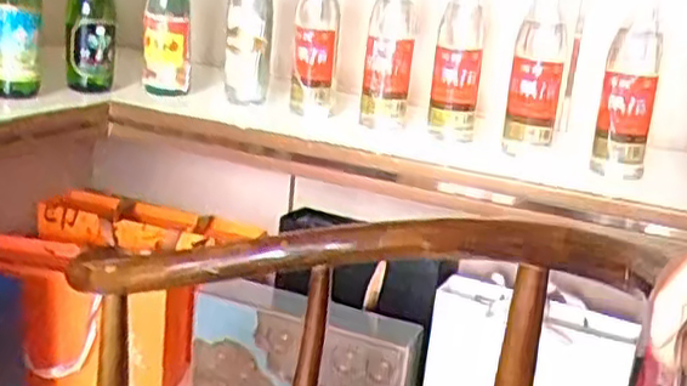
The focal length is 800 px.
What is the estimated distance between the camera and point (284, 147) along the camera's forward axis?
3.583ft

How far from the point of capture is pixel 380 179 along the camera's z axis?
3.389ft

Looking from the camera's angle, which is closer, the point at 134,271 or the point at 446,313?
the point at 134,271

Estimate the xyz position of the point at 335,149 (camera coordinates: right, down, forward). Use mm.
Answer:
(-10, -56, 1047)

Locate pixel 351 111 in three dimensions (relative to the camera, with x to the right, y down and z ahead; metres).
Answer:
(0.012, -0.122, 1.190)

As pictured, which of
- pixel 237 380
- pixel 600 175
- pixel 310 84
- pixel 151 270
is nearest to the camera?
pixel 151 270

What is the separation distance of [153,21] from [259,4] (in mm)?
161

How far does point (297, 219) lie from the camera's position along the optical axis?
1.48 meters

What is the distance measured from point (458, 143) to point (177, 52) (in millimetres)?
441

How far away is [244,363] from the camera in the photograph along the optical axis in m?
1.28

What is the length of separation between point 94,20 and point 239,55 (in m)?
0.21

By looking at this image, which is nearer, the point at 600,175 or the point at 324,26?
the point at 600,175

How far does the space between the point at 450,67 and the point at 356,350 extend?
0.44 m

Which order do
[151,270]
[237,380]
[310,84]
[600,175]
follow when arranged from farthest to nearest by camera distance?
[237,380] > [310,84] > [600,175] > [151,270]

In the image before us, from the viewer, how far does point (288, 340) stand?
124.6 centimetres

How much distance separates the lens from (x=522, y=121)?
1042 millimetres

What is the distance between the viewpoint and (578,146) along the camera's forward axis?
1059mm

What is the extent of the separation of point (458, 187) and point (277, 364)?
458mm

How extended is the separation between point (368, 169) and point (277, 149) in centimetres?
14.4

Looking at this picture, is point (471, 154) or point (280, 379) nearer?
point (471, 154)

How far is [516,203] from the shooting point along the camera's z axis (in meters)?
0.97

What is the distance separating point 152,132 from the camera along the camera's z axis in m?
1.19

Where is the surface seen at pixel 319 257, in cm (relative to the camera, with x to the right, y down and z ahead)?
(-2.1, 5.9, 73.4)
